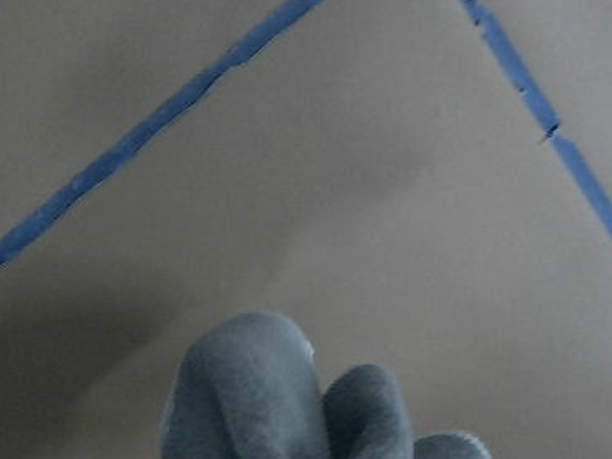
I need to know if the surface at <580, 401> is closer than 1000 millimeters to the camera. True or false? true
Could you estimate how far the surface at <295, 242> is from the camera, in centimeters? 37.1 centimeters
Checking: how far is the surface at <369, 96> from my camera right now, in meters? 0.355 meters
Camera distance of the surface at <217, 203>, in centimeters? 35.8 centimeters
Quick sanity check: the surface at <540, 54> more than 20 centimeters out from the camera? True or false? true
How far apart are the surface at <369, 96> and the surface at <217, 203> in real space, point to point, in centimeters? 8.4 centimeters
